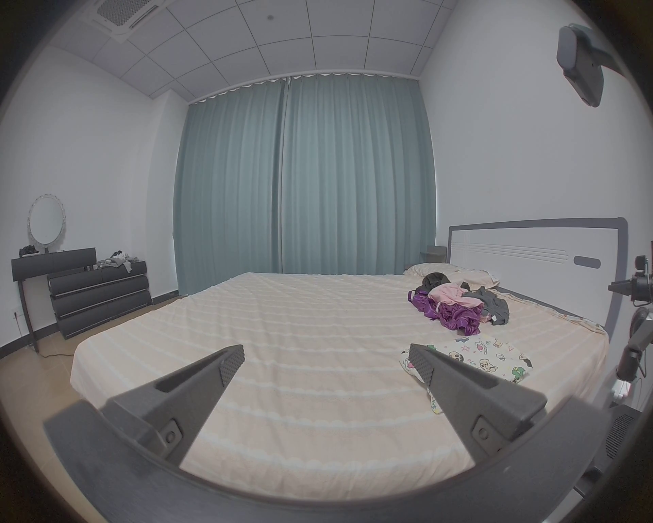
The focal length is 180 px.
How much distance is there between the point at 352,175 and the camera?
172.7 centimetres

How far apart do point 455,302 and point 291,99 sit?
2.559 m

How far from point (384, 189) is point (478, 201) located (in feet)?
3.056

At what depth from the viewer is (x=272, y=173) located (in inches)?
69.29

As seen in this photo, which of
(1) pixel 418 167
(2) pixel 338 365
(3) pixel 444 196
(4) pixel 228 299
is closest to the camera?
(2) pixel 338 365

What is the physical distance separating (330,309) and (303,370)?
15.92 inches

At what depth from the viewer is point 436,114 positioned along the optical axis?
1.398 m

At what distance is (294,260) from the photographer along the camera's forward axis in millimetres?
1855

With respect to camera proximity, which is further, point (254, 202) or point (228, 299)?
point (254, 202)

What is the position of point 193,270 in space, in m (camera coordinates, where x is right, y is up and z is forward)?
(-1.678, -0.115, 1.923)

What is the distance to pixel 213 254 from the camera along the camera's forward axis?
188.1cm

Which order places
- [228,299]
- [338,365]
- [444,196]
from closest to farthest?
1. [338,365]
2. [228,299]
3. [444,196]

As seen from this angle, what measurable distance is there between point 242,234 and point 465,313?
200.5 cm

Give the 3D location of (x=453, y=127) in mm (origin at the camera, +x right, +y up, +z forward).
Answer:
(1223, 1291, 1194)

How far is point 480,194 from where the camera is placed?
40.74 inches

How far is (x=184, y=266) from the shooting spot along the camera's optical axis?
6.321ft

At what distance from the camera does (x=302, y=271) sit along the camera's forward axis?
6.114ft

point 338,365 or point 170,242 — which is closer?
point 338,365

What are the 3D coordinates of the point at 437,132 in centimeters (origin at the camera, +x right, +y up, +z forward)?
(124.0, 142.2, 146.9)

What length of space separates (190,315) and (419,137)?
2.587 meters

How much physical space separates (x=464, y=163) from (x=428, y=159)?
23.61 inches

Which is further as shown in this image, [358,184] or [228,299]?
[358,184]

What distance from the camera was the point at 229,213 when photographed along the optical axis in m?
1.821
